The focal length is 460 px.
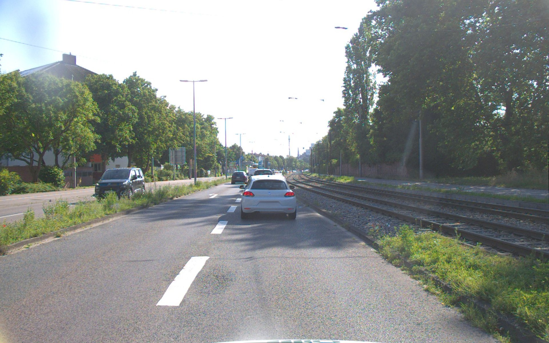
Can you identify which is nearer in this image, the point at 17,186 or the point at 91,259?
the point at 91,259

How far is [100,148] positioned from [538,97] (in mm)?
43744

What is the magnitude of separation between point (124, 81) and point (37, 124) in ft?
88.1

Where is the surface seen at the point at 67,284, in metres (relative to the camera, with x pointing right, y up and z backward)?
(-2.92, -1.52, -6.37)

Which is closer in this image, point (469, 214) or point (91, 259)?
point (91, 259)

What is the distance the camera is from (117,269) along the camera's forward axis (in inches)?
289

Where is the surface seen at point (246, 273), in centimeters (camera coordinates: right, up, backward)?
(-49, -153, -707)

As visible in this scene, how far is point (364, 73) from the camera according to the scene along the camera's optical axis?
7350 centimetres

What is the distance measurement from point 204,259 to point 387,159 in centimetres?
4582

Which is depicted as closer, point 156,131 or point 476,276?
point 476,276

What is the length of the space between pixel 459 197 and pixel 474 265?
15837 mm

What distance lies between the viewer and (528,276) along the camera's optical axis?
5.29 m

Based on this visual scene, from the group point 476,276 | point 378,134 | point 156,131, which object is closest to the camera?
point 476,276

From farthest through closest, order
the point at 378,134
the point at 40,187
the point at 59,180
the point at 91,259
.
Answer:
the point at 378,134 → the point at 59,180 → the point at 40,187 → the point at 91,259

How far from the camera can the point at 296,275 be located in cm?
690

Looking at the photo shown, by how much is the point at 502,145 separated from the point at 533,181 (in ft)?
26.2

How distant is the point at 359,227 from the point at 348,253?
135 inches

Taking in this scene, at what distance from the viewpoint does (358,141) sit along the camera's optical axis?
2839 inches

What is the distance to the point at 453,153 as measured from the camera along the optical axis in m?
42.3

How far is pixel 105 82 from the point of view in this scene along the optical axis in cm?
5398

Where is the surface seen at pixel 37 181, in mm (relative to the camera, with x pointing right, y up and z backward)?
(-19958, -992, -38074)

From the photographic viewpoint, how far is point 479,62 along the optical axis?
100 feet

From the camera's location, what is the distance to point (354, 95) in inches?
2844
